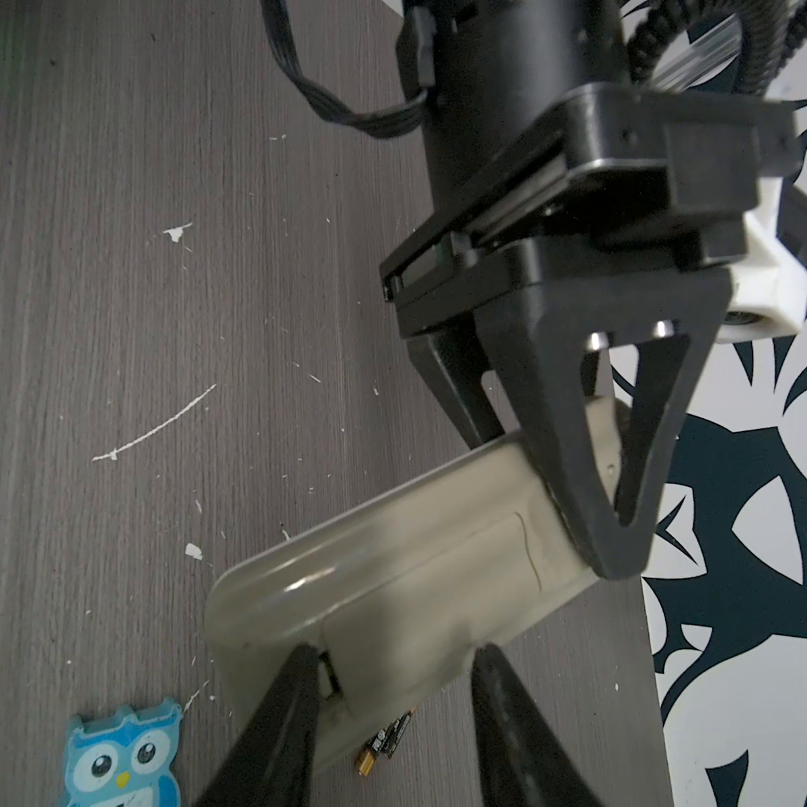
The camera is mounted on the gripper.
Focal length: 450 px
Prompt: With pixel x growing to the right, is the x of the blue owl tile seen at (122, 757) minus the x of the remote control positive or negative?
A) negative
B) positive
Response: A) negative

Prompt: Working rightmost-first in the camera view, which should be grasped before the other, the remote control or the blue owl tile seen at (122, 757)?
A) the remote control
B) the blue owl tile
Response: A) the remote control

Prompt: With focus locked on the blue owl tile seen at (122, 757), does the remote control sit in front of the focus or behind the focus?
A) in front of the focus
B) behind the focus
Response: A) in front of the focus

